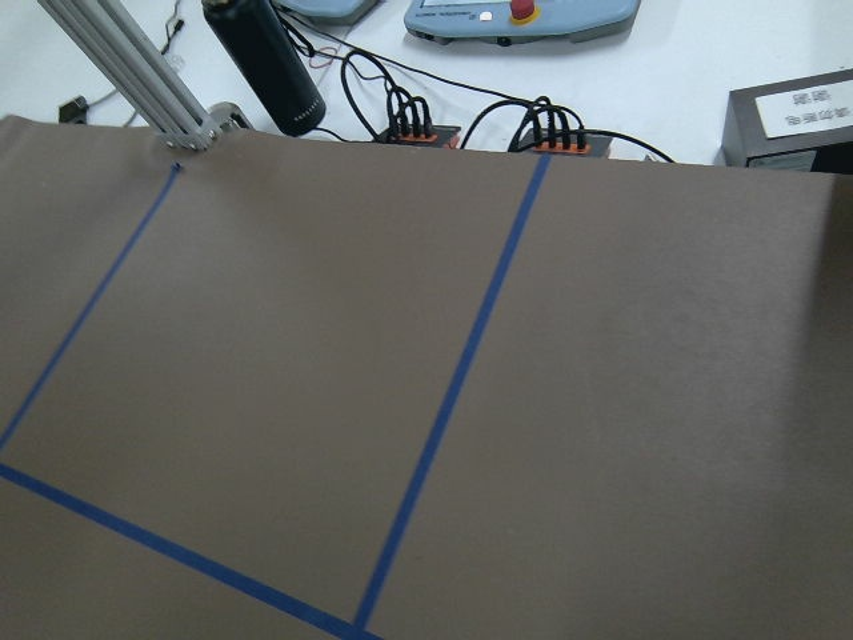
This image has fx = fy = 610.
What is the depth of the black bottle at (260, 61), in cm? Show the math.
True size ≈ 6.2 cm
Edges: (243, 73), (290, 42)
Size in pixels = √((290 - 243)² + (73 - 42)²) = 56 px
Depth = focal length × true size / size in pixels = 610 × 6.2 / 56 = 67.5 cm
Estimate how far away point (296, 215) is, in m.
0.60
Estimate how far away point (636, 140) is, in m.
0.60
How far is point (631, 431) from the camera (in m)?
0.40
